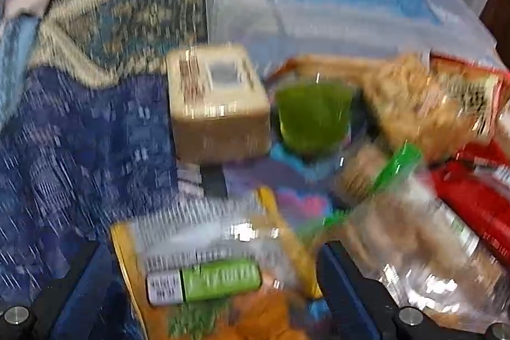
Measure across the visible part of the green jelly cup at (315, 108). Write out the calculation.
Real size ≈ 4.6 cm
Endpoints: (315, 81), (315, 157)
Size in the image = 157 - 81 = 76 px
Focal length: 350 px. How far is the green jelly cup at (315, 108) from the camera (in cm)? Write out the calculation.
Distance from the camera = focal length · real size / size in the image = 350 · 4.6 / 76 = 21.2 cm
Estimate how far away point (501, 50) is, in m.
1.46
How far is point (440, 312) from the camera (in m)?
0.10
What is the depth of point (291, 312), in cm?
12.4
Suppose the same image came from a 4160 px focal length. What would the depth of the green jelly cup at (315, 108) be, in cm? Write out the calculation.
Distance from the camera = focal length · real size / size in the image = 4160 · 4.6 / 76 = 251.8 cm
